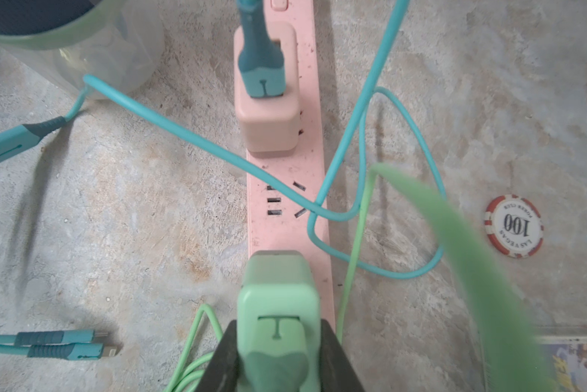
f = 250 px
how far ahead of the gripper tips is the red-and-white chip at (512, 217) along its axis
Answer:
0.091 m.
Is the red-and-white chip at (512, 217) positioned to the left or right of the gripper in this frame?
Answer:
Right.
